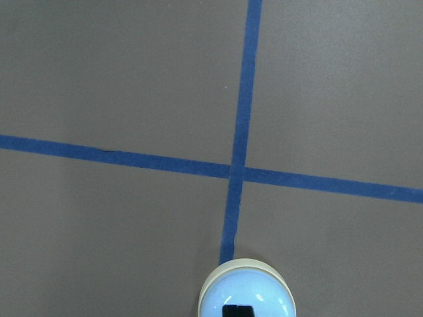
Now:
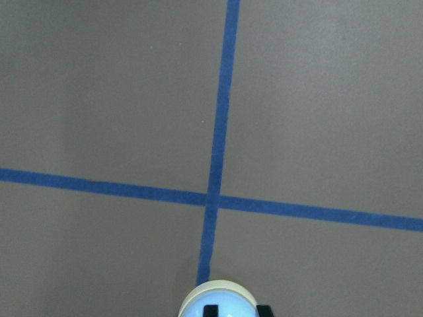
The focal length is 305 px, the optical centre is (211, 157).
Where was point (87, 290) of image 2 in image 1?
[97, 270]
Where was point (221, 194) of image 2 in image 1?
[246, 166]
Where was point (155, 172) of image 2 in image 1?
[174, 140]
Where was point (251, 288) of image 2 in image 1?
[279, 270]
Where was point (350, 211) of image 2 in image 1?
[389, 186]
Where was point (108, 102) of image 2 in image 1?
[122, 63]
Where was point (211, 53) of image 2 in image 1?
[237, 12]
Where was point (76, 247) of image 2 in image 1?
[85, 223]
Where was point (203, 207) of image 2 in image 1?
[227, 180]
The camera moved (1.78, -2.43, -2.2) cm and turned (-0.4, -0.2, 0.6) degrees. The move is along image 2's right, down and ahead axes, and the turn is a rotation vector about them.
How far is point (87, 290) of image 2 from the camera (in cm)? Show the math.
Same point in image 1: (97, 270)
Lens distortion: small
With the camera's turn undone = (97, 270) rotated by (0.4, 0.2, -0.6) degrees = (100, 269)
Parallax in y = 269 − 290 = -21 px
Pixels from centre = 269 − 157 = 112 px
Depth = (focal length × move down − pixels from centre × move ahead) / parallax = (305 × (-2.43) − 112 × (-2.2)) / (-21) = (-741.15 − (-246.4)) / (-21) = -494.75 / (-21) = 23.6 cm
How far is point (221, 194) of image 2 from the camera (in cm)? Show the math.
Same point in image 1: (246, 166)
Lens distortion: small
With the camera's turn undone = (246, 166) rotated by (0.4, 0.2, -0.6) degrees = (247, 163)
Parallax in y = 163 − 194 = -31 px
Pixels from centre = 163 − 157 = 6 px
Depth = (focal length × move down − pixels from centre × move ahead) / parallax = (305 × (-2.43) − 6 × (-2.2)) / (-31) = (-741.15 − (-13.2)) / (-31) = -727.95 / (-31) = 23.5 cm
